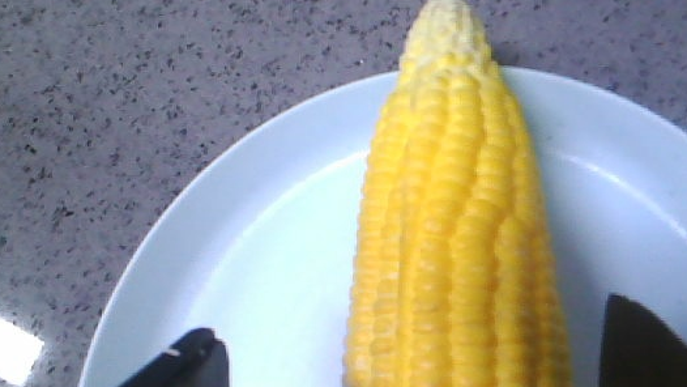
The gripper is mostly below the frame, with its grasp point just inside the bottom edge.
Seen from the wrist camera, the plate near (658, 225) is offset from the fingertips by 2.4 inches to the right.
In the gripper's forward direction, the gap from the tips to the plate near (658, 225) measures 2.2 inches.
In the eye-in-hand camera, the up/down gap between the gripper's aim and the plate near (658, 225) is 0.2 inches up.
